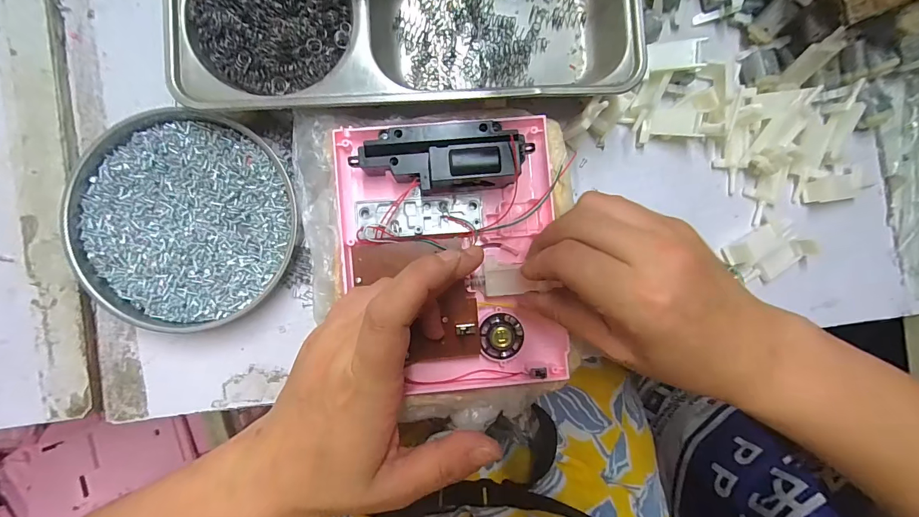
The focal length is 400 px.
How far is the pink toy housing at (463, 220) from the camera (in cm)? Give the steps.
Edge pixels: (450, 121), (450, 392)
Real size ≈ 16.1 cm
Size in pixels = 392 - 121 = 271 px
Distance from the camera = focal length * real size / size in pixels = 400 * 16.1 / 271 = 23.8 cm
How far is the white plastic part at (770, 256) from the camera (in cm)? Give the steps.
Edge pixels: (743, 282), (813, 241)
Real size ≈ 5.9 cm
Size in pixels = sqrt((813 - 743)^2 + (282 - 241)^2) = 81 px
Distance from the camera = focal length * real size / size in pixels = 400 * 5.9 / 81 = 29.1 cm
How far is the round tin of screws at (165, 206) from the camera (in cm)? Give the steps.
Edge pixels: (60, 221), (299, 221)
Real size ≈ 15.3 cm
Size in pixels = 299 - 60 = 239 px
Distance from the camera = focal length * real size / size in pixels = 400 * 15.3 / 239 = 25.6 cm
